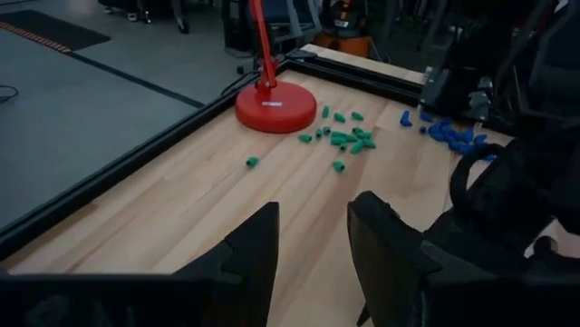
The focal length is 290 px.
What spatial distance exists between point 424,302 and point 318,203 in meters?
0.327

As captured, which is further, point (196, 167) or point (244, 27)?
point (244, 27)

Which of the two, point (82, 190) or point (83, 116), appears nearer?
point (82, 190)

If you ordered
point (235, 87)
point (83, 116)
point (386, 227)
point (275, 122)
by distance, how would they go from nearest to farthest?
point (386, 227) → point (275, 122) → point (235, 87) → point (83, 116)

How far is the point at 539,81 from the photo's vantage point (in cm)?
20.9

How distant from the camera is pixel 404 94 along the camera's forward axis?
0.599 m

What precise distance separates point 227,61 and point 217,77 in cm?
34.6

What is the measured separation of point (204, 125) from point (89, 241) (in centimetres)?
24.8

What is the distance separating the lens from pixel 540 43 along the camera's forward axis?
0.712ft

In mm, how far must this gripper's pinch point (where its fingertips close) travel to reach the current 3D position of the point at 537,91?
207

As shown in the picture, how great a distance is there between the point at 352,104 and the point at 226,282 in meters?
0.574

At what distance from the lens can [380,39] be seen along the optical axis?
8.353 feet

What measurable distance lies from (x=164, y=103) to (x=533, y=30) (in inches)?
87.66

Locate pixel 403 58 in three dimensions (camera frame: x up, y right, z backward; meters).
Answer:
(0.925, 0.964, -2.517)

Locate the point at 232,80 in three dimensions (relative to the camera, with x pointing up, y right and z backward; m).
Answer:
(0.719, -0.499, -2.463)

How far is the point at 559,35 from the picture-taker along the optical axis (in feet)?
0.692

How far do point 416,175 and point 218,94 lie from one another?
6.772 ft

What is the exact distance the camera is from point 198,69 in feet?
8.447

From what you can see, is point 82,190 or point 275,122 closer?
point 82,190

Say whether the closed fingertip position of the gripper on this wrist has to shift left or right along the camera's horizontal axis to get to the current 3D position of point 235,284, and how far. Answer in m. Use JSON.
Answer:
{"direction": "left", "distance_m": 0.020}

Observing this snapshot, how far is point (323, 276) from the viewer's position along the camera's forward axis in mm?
309

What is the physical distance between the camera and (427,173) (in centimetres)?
44.5

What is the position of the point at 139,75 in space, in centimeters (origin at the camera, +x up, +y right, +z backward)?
(75.0, -127.1, -242.6)

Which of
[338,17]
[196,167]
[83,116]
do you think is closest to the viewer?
[196,167]

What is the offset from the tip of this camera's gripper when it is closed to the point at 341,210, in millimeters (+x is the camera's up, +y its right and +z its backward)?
(-38, 54, -270)

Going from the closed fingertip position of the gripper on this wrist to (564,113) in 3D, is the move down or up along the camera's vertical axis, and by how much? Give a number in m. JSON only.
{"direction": "up", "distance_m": 0.054}

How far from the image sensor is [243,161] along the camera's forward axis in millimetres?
439
